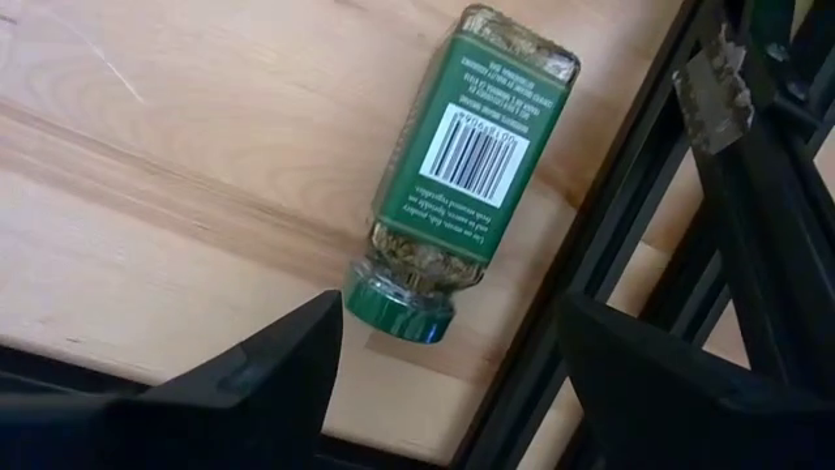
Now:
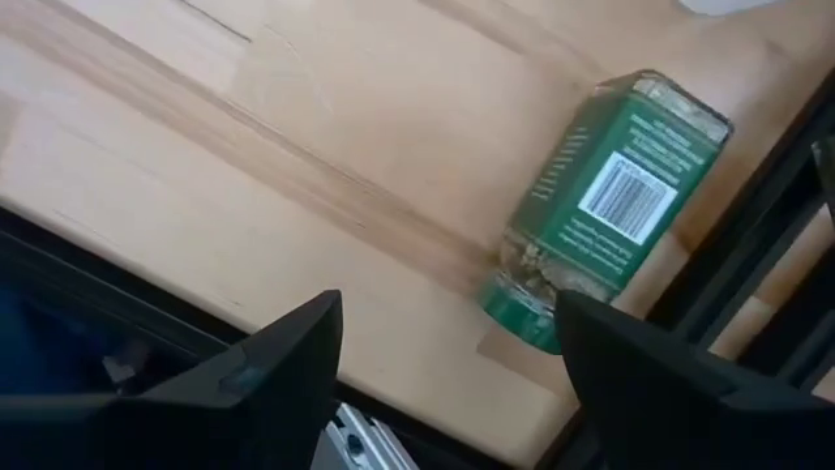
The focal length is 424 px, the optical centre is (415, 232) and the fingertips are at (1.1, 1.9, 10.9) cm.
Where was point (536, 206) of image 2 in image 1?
[387, 180]
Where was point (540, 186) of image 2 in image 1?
[393, 155]
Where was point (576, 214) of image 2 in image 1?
[419, 182]
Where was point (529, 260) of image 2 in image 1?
[380, 242]
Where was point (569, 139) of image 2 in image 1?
[417, 98]
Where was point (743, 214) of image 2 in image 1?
[619, 159]
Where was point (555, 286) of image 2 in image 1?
[418, 267]
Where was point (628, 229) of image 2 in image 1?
[481, 190]
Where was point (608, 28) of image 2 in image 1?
out of view
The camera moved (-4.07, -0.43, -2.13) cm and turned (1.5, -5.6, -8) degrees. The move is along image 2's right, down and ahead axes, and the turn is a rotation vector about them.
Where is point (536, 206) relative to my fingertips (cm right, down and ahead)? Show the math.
In image 1: (387, 180)
Lens distortion: small
Corrected for the turn = (387, 180) rotated by (-1.5, 5.6, 8) degrees = (435, 191)
Parallax in x = 435 − 536 = -101 px
Pixels from centre = 435 − 415 = 20 px
Depth = (focal length × move right − pixels from centre × move ahead) ÷ parallax = (424 × (-4.07) − 20 × (-2.13)) ÷ (-101) = (-1725.68 − (-42.6)) ÷ (-101) = -1683.08 ÷ (-101) = 16.7 cm
Right of the camera = (x − centre x) × depth ÷ focal length = (536 − 415) × 16.7 ÷ 424 = 4.8 cm
Down from the camera = (y − centre y) × depth ÷ focal length = (206 − 232) × 16.7 ÷ 424 = -1.0 cm
From the fingertips = (right, down, depth) − fingertips = (4.8, -1.0, 16.7) − (1.1, 1.9, 10.9) = (3.7, -2.9, 5.8) cm
Would the fingertips close on that exact spot? no
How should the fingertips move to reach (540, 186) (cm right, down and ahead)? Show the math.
In image 1: (393, 155)
Lens distortion: small
Corrected for the turn = (393, 155) rotated by (-1.5, 5.6, 8) degrees = (444, 167)
Parallax in x = 444 − 540 = -96 px
Pixels from centre = 444 − 415 = 29 px
Depth = (focal length × move right − pixels from centre × move ahead) ÷ parallax = (424 × (-4.07) − 29 × (-2.13)) ÷ (-96) = (-1725.68 − (-61.77)) ÷ (-96) = -1663.91 ÷ (-96) = 17.3 cm
Right of the camera = (x − centre x) × depth ÷ focal length = (540 − 415) × 17.3 ÷ 424 = 5.1 cm
Down from the camera = (y − centre y) × depth ÷ focal length = (186 − 232) × 17.3 ÷ 424 = -1.9 cm
From the fingertips = (right, down, depth) − fingertips = (5.1, -1.9, 17.3) − (1.1, 1.9, 10.9) = (4.0, -3.8, 6.4) cm
Would the fingertips close on that exact spot? no
